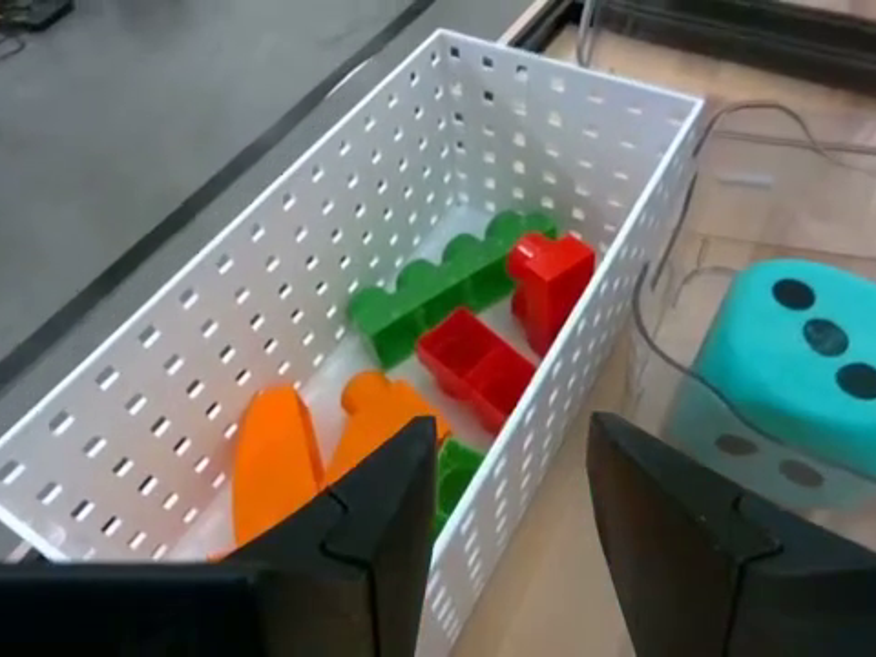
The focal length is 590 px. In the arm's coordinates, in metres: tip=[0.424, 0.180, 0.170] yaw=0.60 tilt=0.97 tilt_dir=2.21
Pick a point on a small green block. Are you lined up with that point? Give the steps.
Small green block: at (468, 281)
Where the gripper would land, going straight down: (513, 618)
Offset right in the picture: about -0.016 m
Offset up in the picture: about 0.162 m
Picture right, in the arm's axes = (cos(yaw), sin(yaw)) = (cos(0.60), sin(0.60)) = (0.825, 0.565)
Picture up, in the arm's axes = (-sin(yaw), cos(yaw)) = (-0.565, 0.825)
Move = offset right * picture right + offset up * picture up = -0.016 * (0.825, 0.565) + 0.162 * (-0.565, 0.825) = (-0.105, 0.125) m
Goal = tip + move = (0.424, 0.180) + (-0.105, 0.125) = (0.319, 0.305) m
Distance to move = sqrt((-0.105)^2 + 0.125^2) = 0.163 m
Lined up (within 0.02 m)? 0.163 >= 0.02, so no
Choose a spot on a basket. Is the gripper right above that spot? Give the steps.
Basket: at (491, 130)
Where the gripper would land, going straight down: (513, 618)
Offset right in the picture: about 0.000 m
Offset up in the picture: about 0.244 m
Picture right, in the arm's axes = (cos(yaw), sin(yaw)) = (cos(0.60), sin(0.60)) = (0.825, 0.565)
Picture up, in the arm's axes = (-sin(yaw), cos(yaw)) = (-0.565, 0.825)
Move = offset right * picture right + offset up * picture up = 0.000 * (0.825, 0.565) + 0.244 * (-0.565, 0.825) = (-0.138, 0.201) m
Goal = tip + move = (0.424, 0.180) + (-0.138, 0.201) = (0.286, 0.381) m
Distance to move = sqrt((-0.138)^2 + 0.201^2) = 0.244 m
Lined up (within 0.02 m)? 0.244 >= 0.02, so no
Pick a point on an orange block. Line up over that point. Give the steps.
Orange block: at (382, 402)
Where the gripper would land, going straight down: (513, 618)
Offset right in the picture: about -0.057 m
Offset up in the picture: about 0.088 m
Picture right, in the arm's axes = (cos(yaw), sin(yaw)) = (cos(0.60), sin(0.60)) = (0.825, 0.565)
Picture up, in the arm's axes = (-sin(yaw), cos(yaw)) = (-0.565, 0.825)
Move = offset right * picture right + offset up * picture up = -0.057 * (0.825, 0.565) + 0.088 * (-0.565, 0.825) = (-0.097, 0.040) m
Goal = tip + move = (0.424, 0.180) + (-0.097, 0.040) = (0.327, 0.220) m
Distance to move = sqrt((-0.097)^2 + 0.040^2) = 0.105 m
Lined up before moving (within 0.02 m)? 0.105 >= 0.02, so no
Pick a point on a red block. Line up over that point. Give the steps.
Red block: at (480, 371)
Where the gripper would land, going straight down: (513, 618)
Offset right in the picture: about -0.011 m
Offset up in the picture: about 0.101 m
Picture right, in the arm's axes = (cos(yaw), sin(yaw)) = (cos(0.60), sin(0.60)) = (0.825, 0.565)
Picture up, in the arm's axes = (-sin(yaw), cos(yaw)) = (-0.565, 0.825)
Move = offset right * picture right + offset up * picture up = -0.011 * (0.825, 0.565) + 0.101 * (-0.565, 0.825) = (-0.066, 0.077) m
Goal = tip + move = (0.424, 0.180) + (-0.066, 0.077) = (0.358, 0.257) m
Distance to move = sqrt((-0.066)^2 + 0.077^2) = 0.101 m
Lined up before moving (within 0.02 m)? 0.101 >= 0.02, so no
